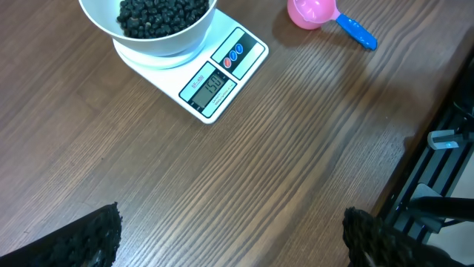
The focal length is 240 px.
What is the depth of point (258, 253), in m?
0.311
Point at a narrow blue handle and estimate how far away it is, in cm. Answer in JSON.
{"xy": [356, 30], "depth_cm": 36.6}
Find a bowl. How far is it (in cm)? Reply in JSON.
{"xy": [98, 13], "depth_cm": 28.8}
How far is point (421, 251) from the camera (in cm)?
6.3
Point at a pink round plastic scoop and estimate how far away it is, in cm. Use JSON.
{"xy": [318, 11], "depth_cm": 34.9}
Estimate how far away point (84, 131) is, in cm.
33.7
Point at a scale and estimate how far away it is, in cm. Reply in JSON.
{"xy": [201, 75], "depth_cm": 33.9}
